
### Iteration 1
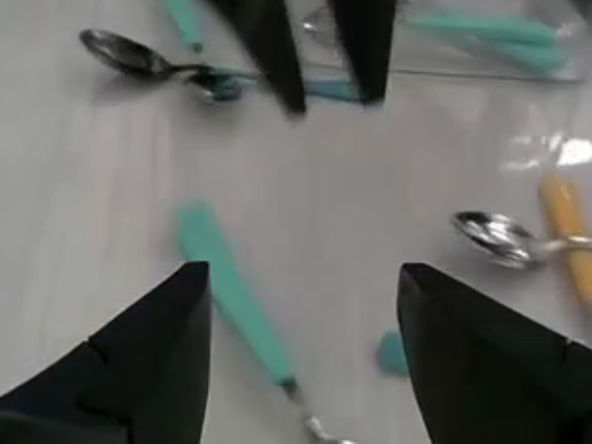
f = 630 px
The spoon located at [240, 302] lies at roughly 30.2 centimetres from the camera.
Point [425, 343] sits 9.6 centimetres from the camera.
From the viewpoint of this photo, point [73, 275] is 30.2 centimetres away.
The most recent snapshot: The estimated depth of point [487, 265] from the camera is 34.1 centimetres.
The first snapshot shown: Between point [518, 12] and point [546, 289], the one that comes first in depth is point [546, 289].

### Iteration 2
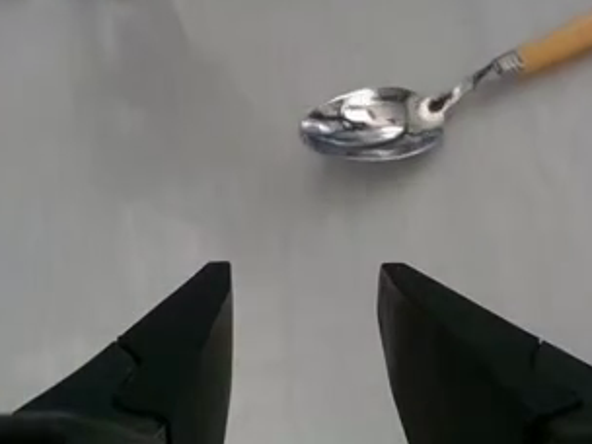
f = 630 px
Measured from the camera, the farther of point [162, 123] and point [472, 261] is point [162, 123].
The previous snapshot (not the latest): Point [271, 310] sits 30.3 centimetres from the camera.
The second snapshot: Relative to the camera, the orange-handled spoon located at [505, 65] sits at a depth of 26.7 centimetres.
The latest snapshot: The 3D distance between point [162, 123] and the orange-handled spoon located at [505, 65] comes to 15.7 centimetres.
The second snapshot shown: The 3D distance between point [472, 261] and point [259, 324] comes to 8.2 centimetres.
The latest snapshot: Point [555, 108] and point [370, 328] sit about 12.0 centimetres from each other.
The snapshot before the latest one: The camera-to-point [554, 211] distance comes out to 36.6 centimetres.
